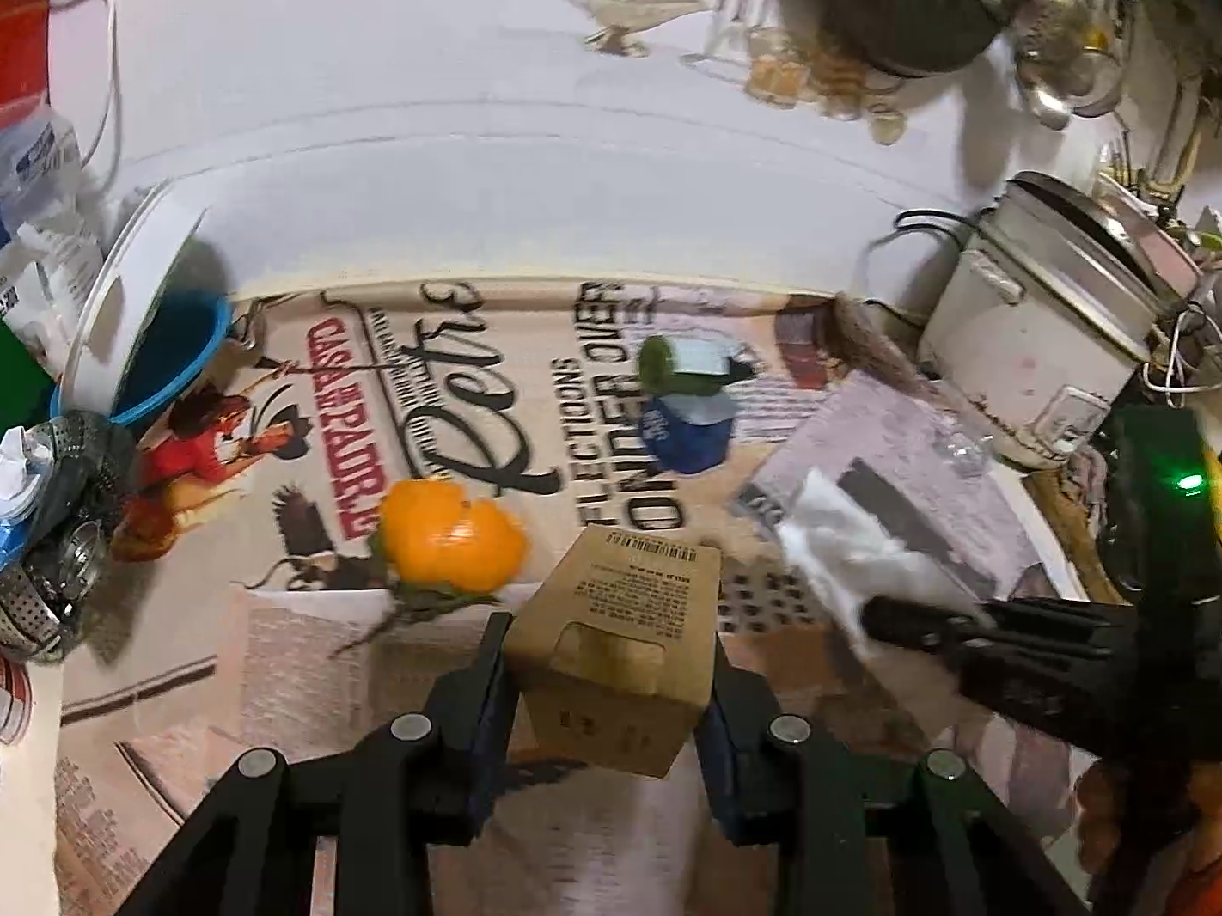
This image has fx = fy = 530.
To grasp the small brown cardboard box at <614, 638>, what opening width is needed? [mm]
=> 39
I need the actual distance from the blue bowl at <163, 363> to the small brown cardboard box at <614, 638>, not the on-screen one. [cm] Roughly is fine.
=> 42
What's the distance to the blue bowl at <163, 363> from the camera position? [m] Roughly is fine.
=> 0.30
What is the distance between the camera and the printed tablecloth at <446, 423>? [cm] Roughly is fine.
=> 36
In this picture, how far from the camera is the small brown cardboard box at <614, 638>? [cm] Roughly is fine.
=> 10
